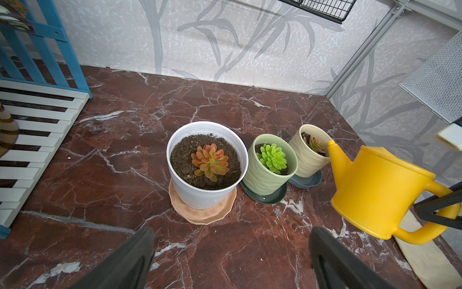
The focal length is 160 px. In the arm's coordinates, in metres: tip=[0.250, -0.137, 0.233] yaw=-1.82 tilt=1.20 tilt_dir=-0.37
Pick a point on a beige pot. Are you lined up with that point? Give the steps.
Beige pot: at (311, 160)
Going straight down, the gripper lands at: (188, 272)
Gap right in the image ~ 0.247 m
Gap up in the image ~ 0.195 m
Image right, in the arm's axes = (cos(yaw), sin(yaw)) = (cos(-1.82), sin(-1.82)) = (-0.247, -0.969)
Image up, in the arm's axes = (-sin(yaw), cos(yaw)) = (0.969, -0.247)
Move = gap right * image right + gap up * image up = 0.247 * (-0.247, -0.969) + 0.195 * (0.969, -0.247) = (0.128, -0.288) m
New position = tip + move = (0.250, -0.137) + (0.128, -0.288) = (0.378, -0.425) m
Distance to move = sqrt(0.128**2 + (-0.288)**2) = 0.315 m
Lined up (within 0.02 m)? 0.315 >= 0.02, so no
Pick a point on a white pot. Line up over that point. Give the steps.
White pot: at (198, 198)
Going straight down, the gripper lands at: (188, 272)
Gap right in the image ~ -0.008 m, after correcting for the viewing angle (in raw pixels, the point is right of the landing spot)
Gap up in the image ~ 0.074 m
Image right, in the arm's axes = (cos(yaw), sin(yaw)) = (cos(-1.82), sin(-1.82)) = (-0.247, -0.969)
Image up, in the arm's axes = (-sin(yaw), cos(yaw)) = (0.969, -0.247)
Move = gap right * image right + gap up * image up = -0.008 * (-0.247, -0.969) + 0.074 * (0.969, -0.247) = (0.074, -0.011) m
New position = tip + move = (0.250, -0.137) + (0.074, -0.011) = (0.324, -0.148) m
Distance to move = sqrt(0.074**2 + (-0.011)**2) = 0.075 m
Lined up already (within 0.02 m)? 0.075 >= 0.02, so no
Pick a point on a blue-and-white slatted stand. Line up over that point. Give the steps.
Blue-and-white slatted stand: at (69, 112)
Going straight down, the gripper lands at: (188, 272)
Gap right in the image ~ -0.287 m
Gap up in the image ~ 0.246 m
Image right, in the arm's axes = (cos(yaw), sin(yaw)) = (cos(-1.82), sin(-1.82)) = (-0.247, -0.969)
Image up, in the arm's axes = (-sin(yaw), cos(yaw)) = (0.969, -0.247)
Move = gap right * image right + gap up * image up = -0.287 * (-0.247, -0.969) + 0.246 * (0.969, -0.247) = (0.309, 0.217) m
New position = tip + move = (0.250, -0.137) + (0.309, 0.217) = (0.559, 0.080) m
Distance to move = sqrt(0.309**2 + 0.217**2) = 0.378 m
Lined up already (within 0.02 m)? 0.378 >= 0.02, so no
